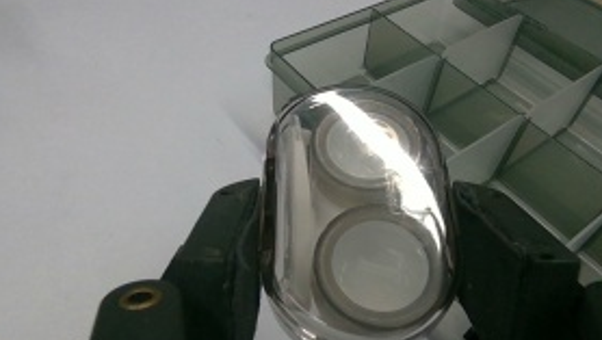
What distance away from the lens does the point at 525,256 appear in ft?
0.222

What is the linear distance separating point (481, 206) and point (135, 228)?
0.503ft

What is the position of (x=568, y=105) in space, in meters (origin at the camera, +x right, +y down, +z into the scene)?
(0.128, -0.031, 0.221)

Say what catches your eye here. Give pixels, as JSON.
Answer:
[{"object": "clear case", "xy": [358, 224]}]

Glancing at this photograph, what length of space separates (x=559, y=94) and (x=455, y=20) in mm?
96

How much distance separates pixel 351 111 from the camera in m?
0.091

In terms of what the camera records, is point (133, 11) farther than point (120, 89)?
Yes

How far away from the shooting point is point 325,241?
0.258 ft

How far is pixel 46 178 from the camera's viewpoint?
0.213 meters

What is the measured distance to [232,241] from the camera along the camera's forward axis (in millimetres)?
75

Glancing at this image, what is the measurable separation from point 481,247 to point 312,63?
0.546 ft

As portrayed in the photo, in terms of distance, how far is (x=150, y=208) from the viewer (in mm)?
205

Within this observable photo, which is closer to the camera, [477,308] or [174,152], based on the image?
[477,308]

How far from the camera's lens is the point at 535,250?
0.226ft

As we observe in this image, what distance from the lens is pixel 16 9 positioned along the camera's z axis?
0.299m

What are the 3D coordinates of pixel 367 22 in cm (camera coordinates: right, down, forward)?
(3.4, -7.4, 24.0)

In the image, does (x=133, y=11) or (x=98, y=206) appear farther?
(x=133, y=11)

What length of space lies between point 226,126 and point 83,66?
0.307 ft
